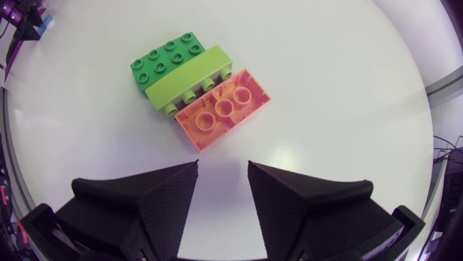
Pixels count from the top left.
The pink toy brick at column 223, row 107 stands 2.2 centimetres high.
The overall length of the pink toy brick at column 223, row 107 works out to 6.4 centimetres.
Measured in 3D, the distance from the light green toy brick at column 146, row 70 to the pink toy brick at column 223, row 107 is 7.1 centimetres.
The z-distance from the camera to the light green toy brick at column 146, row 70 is 11.9 centimetres.
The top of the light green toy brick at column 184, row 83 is 2.8 centimetres above the table.
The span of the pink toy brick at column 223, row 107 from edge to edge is 3.1 centimetres.
